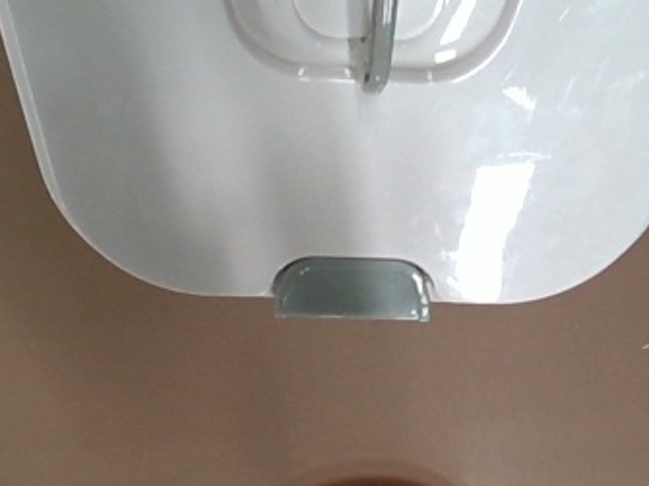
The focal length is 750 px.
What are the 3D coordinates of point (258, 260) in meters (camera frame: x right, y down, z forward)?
(-0.026, 0.008, 0.304)

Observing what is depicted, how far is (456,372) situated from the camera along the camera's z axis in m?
0.55

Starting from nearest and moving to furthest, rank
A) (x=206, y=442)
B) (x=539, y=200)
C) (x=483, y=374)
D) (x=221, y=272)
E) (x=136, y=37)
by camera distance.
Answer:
(x=136, y=37) → (x=539, y=200) → (x=221, y=272) → (x=483, y=374) → (x=206, y=442)

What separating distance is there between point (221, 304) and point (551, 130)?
0.30 m

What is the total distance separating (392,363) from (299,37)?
337mm

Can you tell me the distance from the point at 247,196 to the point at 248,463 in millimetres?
389

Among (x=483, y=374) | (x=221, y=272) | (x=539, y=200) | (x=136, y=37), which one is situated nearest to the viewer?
(x=136, y=37)

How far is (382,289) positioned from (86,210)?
0.12 m

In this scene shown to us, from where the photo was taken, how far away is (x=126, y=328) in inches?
20.82

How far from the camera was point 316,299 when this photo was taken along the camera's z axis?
1.025 feet

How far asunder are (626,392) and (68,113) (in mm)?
463

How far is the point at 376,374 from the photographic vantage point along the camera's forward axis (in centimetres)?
55.2

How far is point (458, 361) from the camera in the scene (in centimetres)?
54.3

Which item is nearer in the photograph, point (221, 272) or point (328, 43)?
point (328, 43)

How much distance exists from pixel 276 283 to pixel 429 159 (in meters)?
0.08

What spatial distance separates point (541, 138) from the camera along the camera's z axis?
26.9 centimetres

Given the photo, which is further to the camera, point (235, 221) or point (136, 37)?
point (235, 221)

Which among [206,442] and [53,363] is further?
[206,442]

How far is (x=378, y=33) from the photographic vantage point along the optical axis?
0.23 meters

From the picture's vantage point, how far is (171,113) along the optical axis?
26.7 cm

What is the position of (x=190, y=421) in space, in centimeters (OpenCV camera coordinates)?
(-10.5, 14.1, 58.6)

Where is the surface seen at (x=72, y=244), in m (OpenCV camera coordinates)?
(-0.160, 0.002, 0.488)

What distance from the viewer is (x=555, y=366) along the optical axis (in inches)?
21.48
